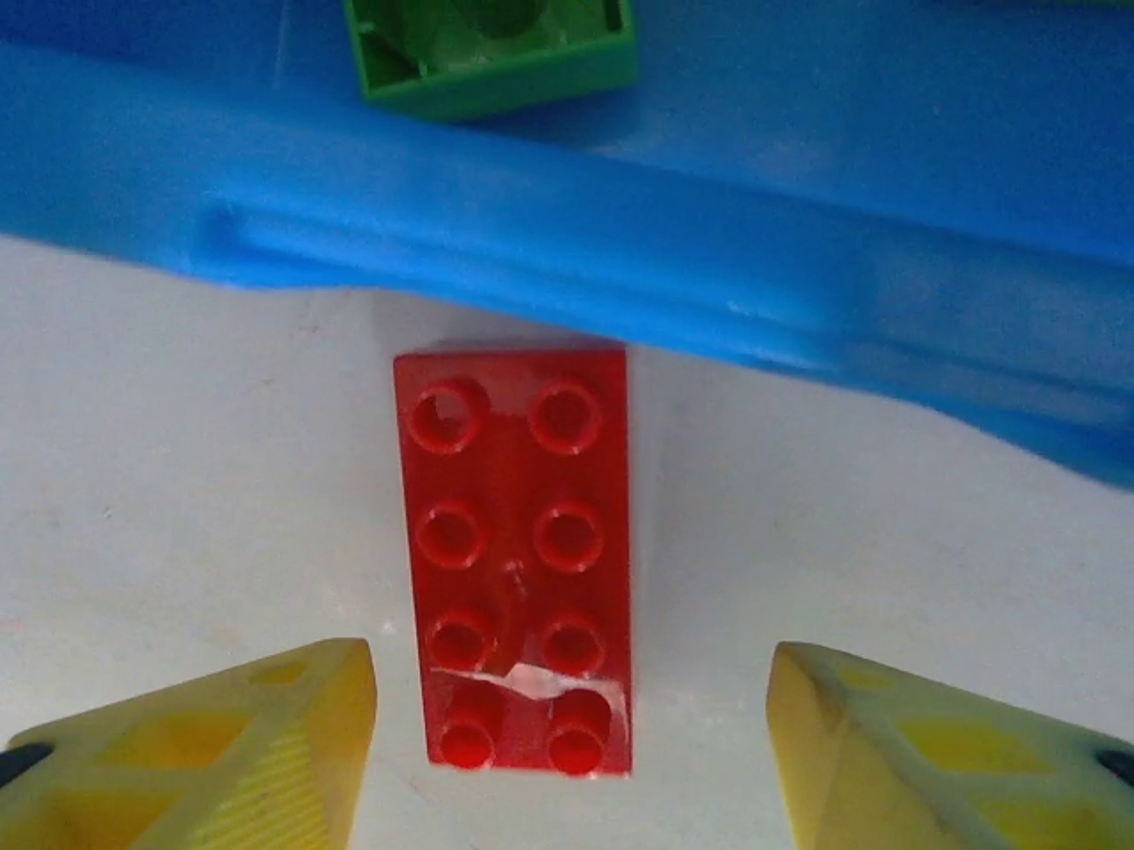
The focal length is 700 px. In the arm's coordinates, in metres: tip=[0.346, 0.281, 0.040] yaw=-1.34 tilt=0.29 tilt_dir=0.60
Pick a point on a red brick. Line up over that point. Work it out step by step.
Red brick: pixel (514, 558)
Going straight down, the gripper lands at: (575, 666)
Offset right in the picture ≈ -0.009 m
Offset up in the picture ≈ 0.015 m
Picture right, in the arm's axes = (cos(yaw), sin(yaw)) = (cos(-1.34), sin(-1.34)) = (0.229, -0.973)
Picture up, in the arm's axes = (-sin(yaw), cos(yaw)) = (0.973, 0.229)
Move = offset right · picture right + offset up · picture up = -0.009 · (0.229, -0.973) + 0.015 · (0.973, 0.229) = (0.013, 0.012) m
Target = tip + move = (0.346, 0.281) + (0.013, 0.012) = (0.359, 0.293) m
Distance to move = √(0.013² + 0.012²) = 0.018 m
Lined up before the move (within 0.02 m)? 0.018 < 0.02, so yes
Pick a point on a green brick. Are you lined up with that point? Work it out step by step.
Green brick: pixel (488, 54)
Going straight down, the gripper lands at: (575, 666)
Offset right in the picture ≈ -0.012 m
Offset up in the picture ≈ 0.080 m
Picture right, in the arm's axes = (cos(yaw), sin(yaw)) = (cos(-1.34), sin(-1.34)) = (0.229, -0.973)
Picture up, in the arm's axes = (-sin(yaw), cos(yaw)) = (0.973, 0.229)
Move = offset right · picture right + offset up · picture up = -0.012 · (0.229, -0.973) + 0.080 · (0.973, 0.229) = (0.075, 0.030) m
Target = tip + move = (0.346, 0.281) + (0.075, 0.030) = (0.421, 0.311) m
Distance to move = √(0.075² + 0.030²) = 0.081 m
Lined up (within 0.02 m)? 0.081 ≥ 0.02, so no
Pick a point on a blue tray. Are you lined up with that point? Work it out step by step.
Blue tray: pixel (532, 231)
Going straight down, the gripper lands at: (575, 666)
Offset right in the picture ≈ 0.000 m
Offset up in the picture ≈ 0.056 m
Picture right, in the arm's axes = (cos(yaw), sin(yaw)) = (cos(-1.34), sin(-1.34)) = (0.229, -0.973)
Picture up, in the arm's axes = (-sin(yaw), cos(yaw)) = (0.973, 0.229)
Move = offset right · picture right + offset up · picture up = 0.000 · (0.229, -0.973) + 0.056 · (0.973, 0.229) = (0.054, 0.013) m
Target = tip + move = (0.346, 0.281) + (0.054, 0.013) = (0.400, 0.294) m
Distance to move = √(0.054² + 0.013²) = 0.056 m
Lined up (within 0.02 m)? 0.056 ≥ 0.02, so no
